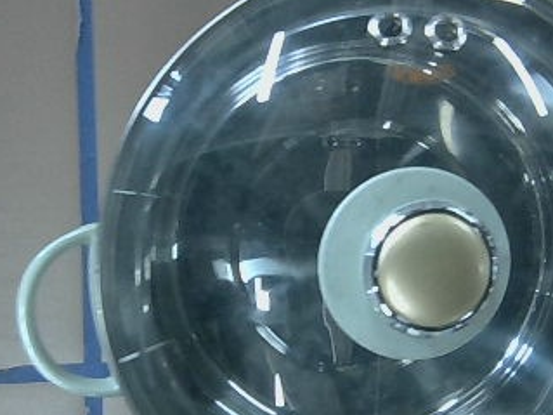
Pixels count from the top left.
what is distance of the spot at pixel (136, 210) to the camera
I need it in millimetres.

Roughly 320 millimetres from the viewpoint.

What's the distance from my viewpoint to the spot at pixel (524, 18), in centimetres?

The depth is 31.4 centimetres.

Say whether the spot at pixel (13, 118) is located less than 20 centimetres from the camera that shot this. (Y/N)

N

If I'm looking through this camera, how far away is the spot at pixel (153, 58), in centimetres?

Roughly 44.8 centimetres.

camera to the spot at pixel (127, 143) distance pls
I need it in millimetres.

313 millimetres, roughly.

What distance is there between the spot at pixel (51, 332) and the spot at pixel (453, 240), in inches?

Approximately 10.5 inches.

